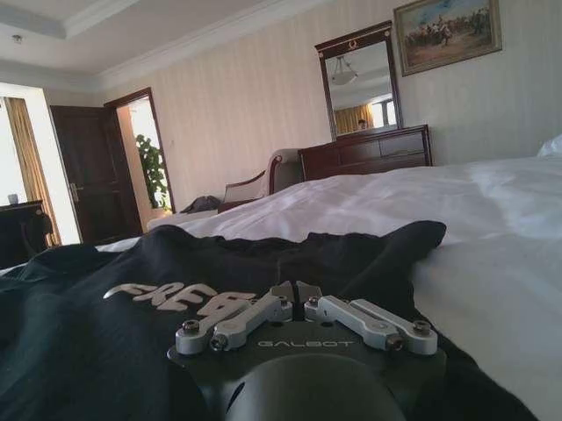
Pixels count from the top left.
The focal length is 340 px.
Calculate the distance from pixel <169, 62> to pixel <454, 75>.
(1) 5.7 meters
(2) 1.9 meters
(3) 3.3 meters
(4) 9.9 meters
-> 3
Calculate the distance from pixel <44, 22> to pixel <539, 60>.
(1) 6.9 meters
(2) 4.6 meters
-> 2
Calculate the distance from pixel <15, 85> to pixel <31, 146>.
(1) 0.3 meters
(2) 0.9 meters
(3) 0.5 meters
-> 2
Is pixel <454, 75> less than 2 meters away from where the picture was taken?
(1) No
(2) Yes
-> 1
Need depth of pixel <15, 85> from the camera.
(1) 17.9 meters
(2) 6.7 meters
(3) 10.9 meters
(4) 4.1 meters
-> 4
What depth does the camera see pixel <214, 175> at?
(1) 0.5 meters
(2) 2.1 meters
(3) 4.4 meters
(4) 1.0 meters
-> 3
